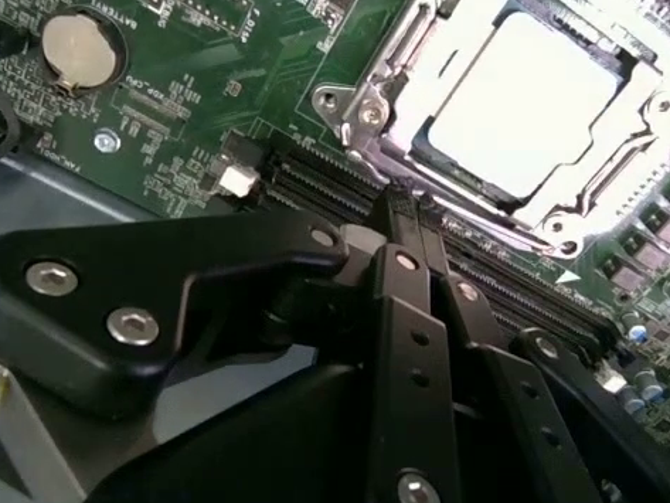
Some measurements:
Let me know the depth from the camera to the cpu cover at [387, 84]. The camera sees the cpu cover at [387, 84] at a depth of 158 millimetres.
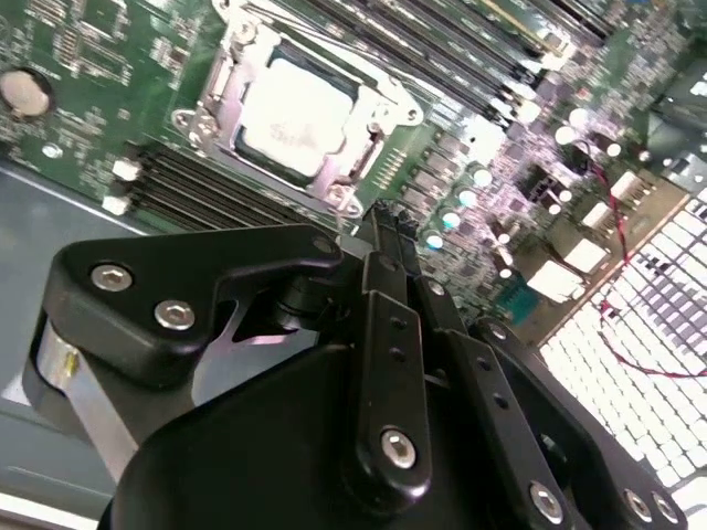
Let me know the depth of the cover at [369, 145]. The camera sees the cover at [369, 145] at a depth of 208 millimetres.
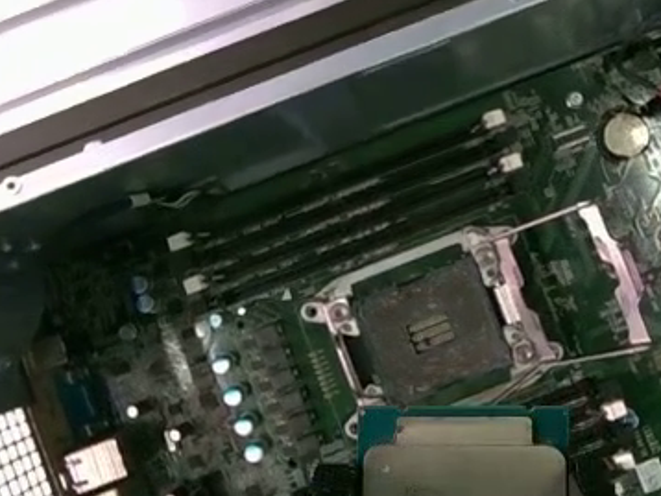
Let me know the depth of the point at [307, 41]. The camera sees the point at [307, 41] at a depth of 186 millimetres.
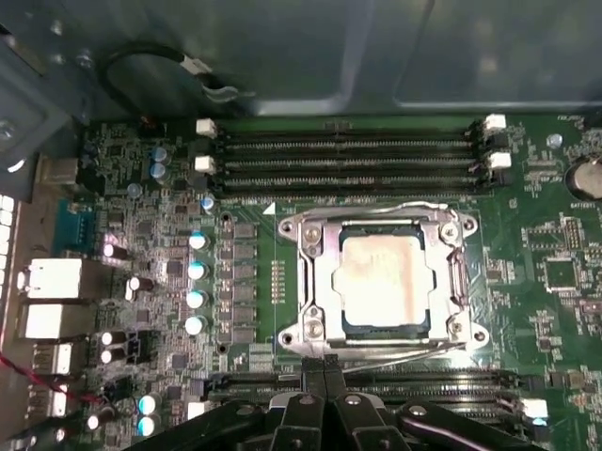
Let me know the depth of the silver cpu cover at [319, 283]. The camera sees the silver cpu cover at [319, 283] at a depth of 183 millimetres.
